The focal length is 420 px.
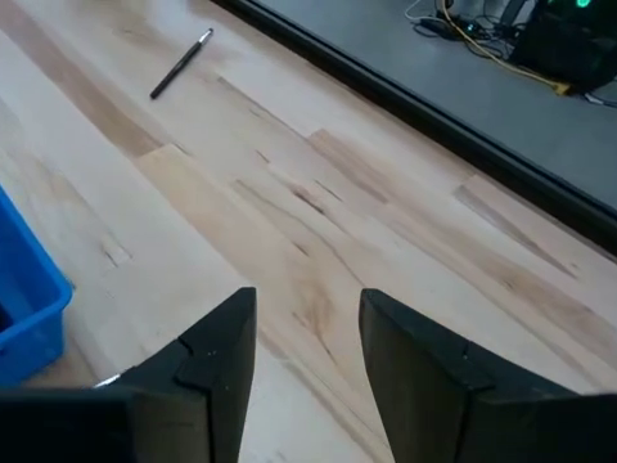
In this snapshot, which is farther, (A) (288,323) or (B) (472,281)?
(B) (472,281)

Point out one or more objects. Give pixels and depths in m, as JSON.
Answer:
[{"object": "blue rack", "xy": [0, 278], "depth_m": 0.222}]

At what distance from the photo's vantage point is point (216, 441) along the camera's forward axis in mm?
63

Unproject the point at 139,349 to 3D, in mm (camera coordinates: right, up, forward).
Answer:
(-91, -63, 216)

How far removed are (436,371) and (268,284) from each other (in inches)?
7.64

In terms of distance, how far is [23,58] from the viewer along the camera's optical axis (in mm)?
362

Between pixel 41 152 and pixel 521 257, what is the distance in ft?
1.174

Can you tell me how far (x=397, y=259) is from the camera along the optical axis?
0.951 feet

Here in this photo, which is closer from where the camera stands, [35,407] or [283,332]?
[35,407]

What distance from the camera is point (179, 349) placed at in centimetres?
6.9

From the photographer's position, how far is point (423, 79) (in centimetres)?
225.5

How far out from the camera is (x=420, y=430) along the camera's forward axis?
0.075 meters

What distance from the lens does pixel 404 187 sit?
1.110 ft

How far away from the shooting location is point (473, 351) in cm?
7.3

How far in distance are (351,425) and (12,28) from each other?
472 millimetres

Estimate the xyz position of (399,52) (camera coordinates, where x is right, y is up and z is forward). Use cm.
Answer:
(50.4, 101.0, 240.9)

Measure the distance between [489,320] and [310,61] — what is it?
311 mm

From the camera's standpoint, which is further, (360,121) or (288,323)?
(360,121)
